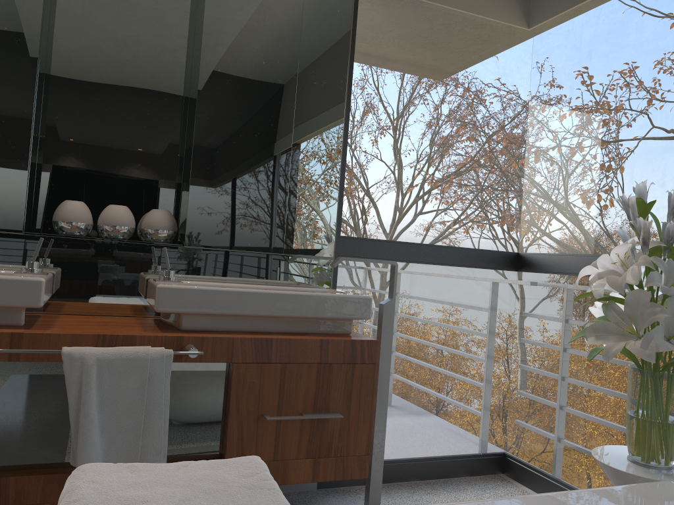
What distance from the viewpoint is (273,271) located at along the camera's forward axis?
237 cm

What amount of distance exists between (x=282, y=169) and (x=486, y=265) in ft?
3.64

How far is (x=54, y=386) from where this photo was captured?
66.7 inches

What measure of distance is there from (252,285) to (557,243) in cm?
1389

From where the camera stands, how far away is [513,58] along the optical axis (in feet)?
18.6

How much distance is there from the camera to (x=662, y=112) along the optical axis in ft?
14.1

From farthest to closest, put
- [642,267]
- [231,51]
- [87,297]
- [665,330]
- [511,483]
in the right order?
[511,483], [231,51], [87,297], [642,267], [665,330]

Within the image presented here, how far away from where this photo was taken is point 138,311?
2.18m

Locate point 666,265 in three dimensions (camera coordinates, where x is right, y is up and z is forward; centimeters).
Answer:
(86, -5, 152)

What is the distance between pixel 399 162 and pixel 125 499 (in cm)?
2341

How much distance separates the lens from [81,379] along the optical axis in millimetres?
1594

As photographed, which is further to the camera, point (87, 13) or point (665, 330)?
point (87, 13)

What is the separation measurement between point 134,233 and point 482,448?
6185 millimetres

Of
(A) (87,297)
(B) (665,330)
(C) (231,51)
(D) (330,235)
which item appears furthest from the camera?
(D) (330,235)

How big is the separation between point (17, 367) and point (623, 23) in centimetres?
489

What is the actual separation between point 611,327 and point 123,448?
138 centimetres

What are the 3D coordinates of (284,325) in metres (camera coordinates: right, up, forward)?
(-0.18, -0.27, 2.02)

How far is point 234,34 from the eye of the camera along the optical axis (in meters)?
2.29

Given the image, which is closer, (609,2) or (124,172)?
(124,172)

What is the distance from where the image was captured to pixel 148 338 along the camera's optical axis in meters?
1.75

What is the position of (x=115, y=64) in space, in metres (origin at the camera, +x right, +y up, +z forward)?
(-0.89, 0.73, 2.35)

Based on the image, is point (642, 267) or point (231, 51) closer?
point (642, 267)

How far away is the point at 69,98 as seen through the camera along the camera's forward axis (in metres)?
2.28
